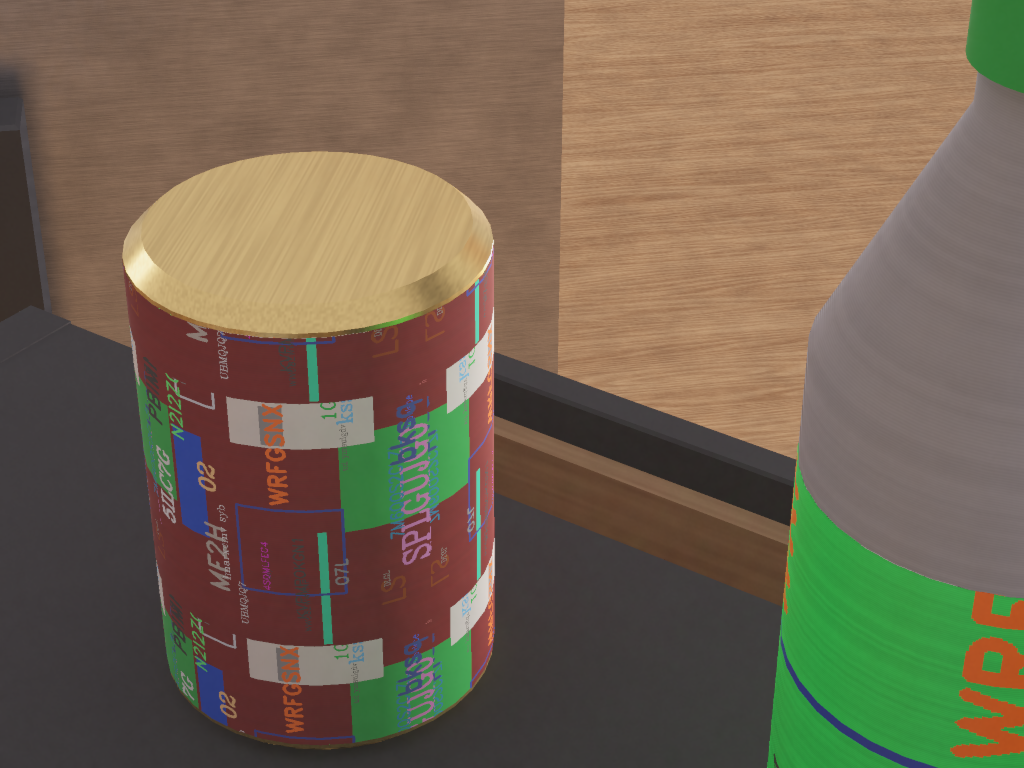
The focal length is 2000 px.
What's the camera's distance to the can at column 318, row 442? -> 38 cm
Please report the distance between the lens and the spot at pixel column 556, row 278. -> 211 cm
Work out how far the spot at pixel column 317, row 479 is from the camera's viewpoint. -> 39 cm
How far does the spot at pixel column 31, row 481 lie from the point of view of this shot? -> 52 cm
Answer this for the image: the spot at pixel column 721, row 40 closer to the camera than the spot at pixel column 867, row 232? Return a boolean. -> False
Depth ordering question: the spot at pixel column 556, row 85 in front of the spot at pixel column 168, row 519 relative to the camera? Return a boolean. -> False
